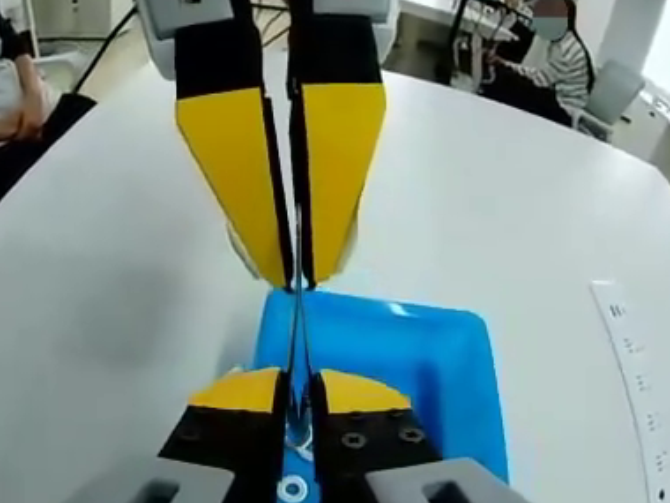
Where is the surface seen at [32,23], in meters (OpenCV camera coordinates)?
(-2.191, -1.586, 1.640)

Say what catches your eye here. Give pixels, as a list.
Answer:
- tweezers (302, 337)

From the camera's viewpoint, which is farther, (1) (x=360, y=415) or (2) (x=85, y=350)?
(2) (x=85, y=350)

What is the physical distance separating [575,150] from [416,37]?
7.290 feet

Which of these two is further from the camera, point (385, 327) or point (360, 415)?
point (385, 327)

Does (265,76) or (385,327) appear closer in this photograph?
(385,327)

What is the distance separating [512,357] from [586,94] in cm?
184.5

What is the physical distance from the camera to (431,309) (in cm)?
19.9

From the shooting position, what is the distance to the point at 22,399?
146 millimetres

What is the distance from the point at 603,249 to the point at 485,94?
191.6 cm

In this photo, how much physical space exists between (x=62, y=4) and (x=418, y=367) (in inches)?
153.12

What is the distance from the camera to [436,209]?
0.351m

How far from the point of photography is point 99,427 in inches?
6.15

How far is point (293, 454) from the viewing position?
17.6 centimetres

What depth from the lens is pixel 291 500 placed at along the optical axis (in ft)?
0.517

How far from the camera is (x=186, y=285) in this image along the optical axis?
235mm

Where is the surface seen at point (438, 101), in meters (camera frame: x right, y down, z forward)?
(0.173, -0.240, 0.558)

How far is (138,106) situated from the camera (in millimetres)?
373
